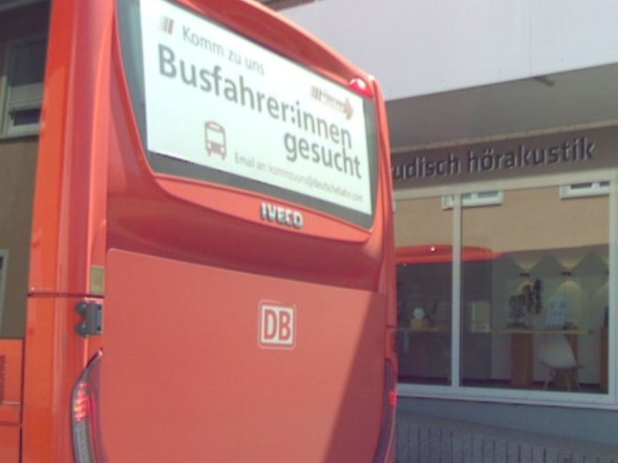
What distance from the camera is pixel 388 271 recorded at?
4767 millimetres

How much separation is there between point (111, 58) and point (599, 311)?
12328mm

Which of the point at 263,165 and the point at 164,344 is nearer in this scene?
the point at 164,344

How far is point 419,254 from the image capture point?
5032 millimetres

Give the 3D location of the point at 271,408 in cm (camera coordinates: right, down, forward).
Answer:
(-15, 68, 373)

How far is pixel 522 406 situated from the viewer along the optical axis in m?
10.1

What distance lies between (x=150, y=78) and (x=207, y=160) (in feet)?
1.18

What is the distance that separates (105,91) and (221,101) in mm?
530

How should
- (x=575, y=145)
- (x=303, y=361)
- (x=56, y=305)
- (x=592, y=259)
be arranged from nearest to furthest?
(x=56, y=305) < (x=303, y=361) < (x=575, y=145) < (x=592, y=259)

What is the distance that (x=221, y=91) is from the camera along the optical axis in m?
3.61

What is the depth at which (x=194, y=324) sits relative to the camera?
3.39m

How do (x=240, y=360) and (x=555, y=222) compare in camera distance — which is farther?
(x=555, y=222)

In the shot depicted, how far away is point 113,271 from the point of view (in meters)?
3.12

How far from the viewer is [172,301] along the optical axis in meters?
3.30

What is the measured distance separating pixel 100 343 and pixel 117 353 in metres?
0.06

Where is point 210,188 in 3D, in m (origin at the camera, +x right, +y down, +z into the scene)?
(-0.37, -0.15, 3.52)

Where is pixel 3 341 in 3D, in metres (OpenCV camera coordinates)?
(-1.07, 0.37, 3.30)

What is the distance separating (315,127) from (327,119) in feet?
0.42

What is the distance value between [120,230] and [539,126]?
7.69 meters

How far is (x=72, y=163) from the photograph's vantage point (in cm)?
316

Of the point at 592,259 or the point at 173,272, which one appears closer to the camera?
the point at 173,272

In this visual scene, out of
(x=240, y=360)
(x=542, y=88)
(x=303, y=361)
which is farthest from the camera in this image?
(x=542, y=88)

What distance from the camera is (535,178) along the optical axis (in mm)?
10360
